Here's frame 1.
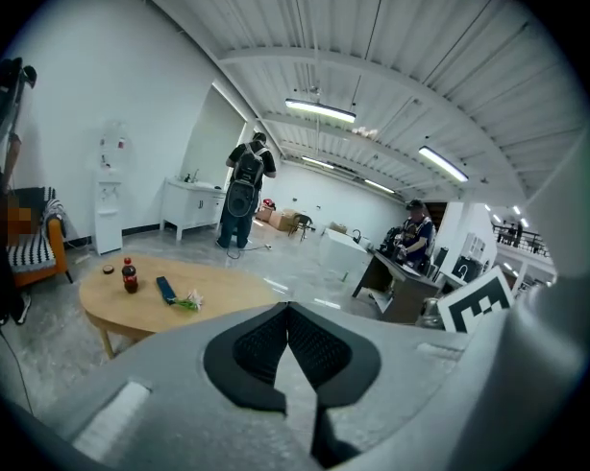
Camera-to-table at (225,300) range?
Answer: 0.63 metres
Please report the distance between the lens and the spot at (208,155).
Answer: 2.25 metres
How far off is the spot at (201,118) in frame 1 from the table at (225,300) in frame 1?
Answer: 2.74 metres
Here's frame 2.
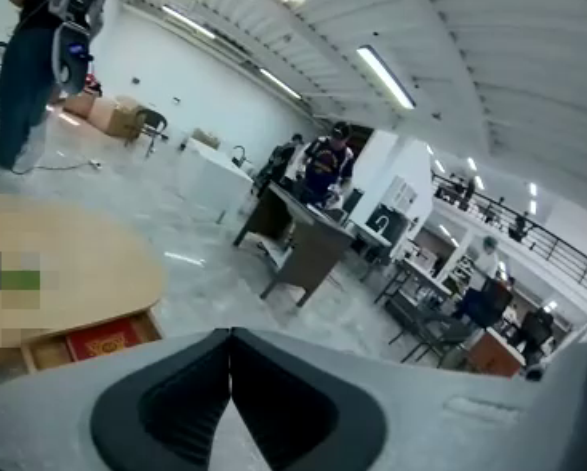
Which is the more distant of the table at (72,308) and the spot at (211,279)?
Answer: the spot at (211,279)
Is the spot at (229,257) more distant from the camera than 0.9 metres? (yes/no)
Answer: yes
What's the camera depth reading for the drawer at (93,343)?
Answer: 0.41 metres
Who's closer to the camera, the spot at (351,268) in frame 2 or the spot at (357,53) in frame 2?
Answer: the spot at (357,53) in frame 2
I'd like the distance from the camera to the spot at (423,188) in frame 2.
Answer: 5.44 metres
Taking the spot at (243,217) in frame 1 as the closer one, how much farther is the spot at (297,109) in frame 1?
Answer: 0.46 metres
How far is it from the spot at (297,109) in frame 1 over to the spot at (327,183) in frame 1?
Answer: 2.74 metres
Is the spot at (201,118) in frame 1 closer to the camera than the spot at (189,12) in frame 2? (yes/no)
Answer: yes
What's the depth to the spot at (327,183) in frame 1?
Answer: 4.88 metres
